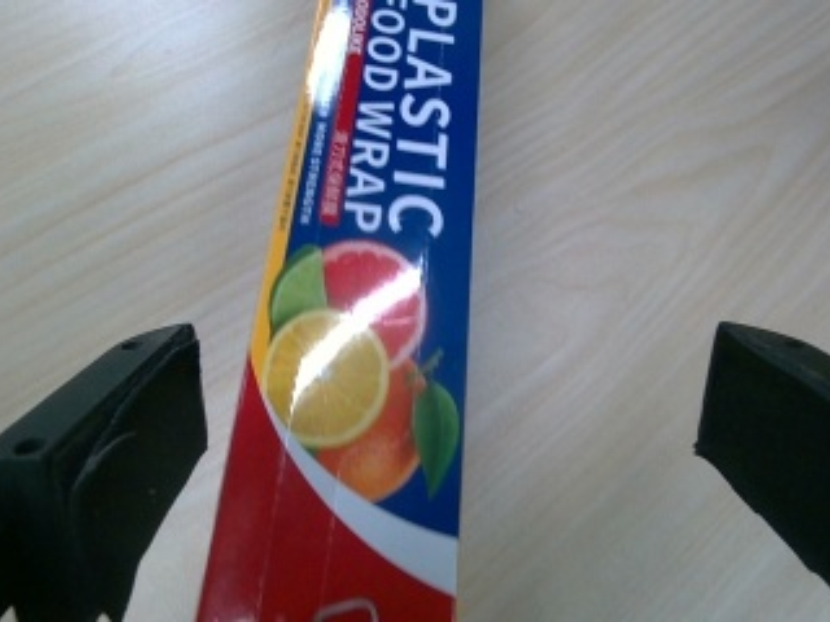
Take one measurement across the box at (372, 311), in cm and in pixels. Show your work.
True span ~ 4.7 cm
Opposite edges: (258, 307), (466, 316)
Span in the image = sqrt((466 - 258)**2 + (316 - 307)**2) = 208 px
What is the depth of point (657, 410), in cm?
18.5
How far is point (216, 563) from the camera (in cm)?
10.9
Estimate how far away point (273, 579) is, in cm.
10.7
